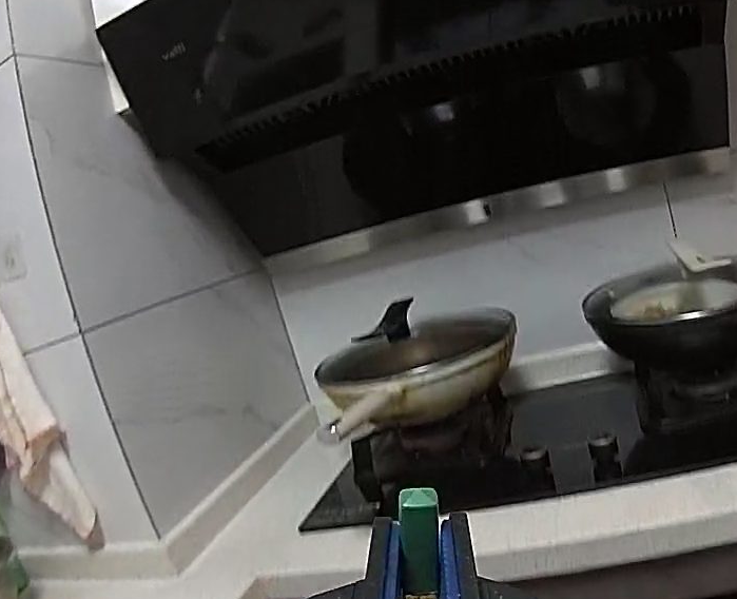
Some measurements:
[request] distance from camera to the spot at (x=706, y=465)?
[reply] Approximately 27 inches
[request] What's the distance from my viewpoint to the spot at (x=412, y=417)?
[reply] Approximately 36 inches
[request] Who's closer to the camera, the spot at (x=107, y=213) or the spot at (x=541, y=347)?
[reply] The spot at (x=107, y=213)
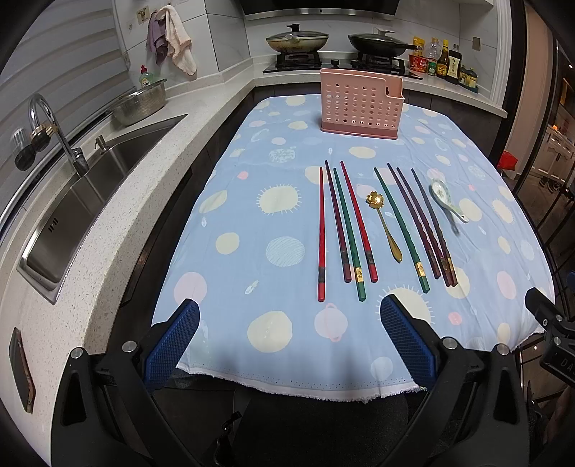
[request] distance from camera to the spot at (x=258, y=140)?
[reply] Approximately 18 inches
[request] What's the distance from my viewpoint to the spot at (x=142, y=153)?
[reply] Approximately 23 inches
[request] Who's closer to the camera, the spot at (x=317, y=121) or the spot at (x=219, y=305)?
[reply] The spot at (x=219, y=305)
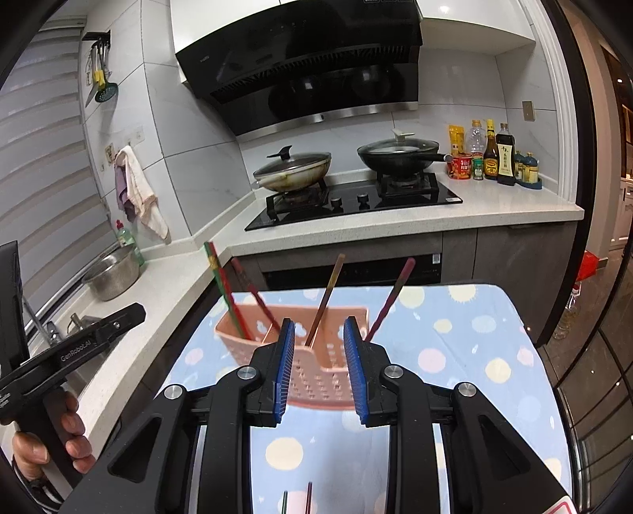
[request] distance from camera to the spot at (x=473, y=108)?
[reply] Approximately 33 inches
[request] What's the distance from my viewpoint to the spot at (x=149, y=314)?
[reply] Approximately 20 inches
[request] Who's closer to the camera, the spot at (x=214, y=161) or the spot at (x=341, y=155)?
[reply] The spot at (x=214, y=161)
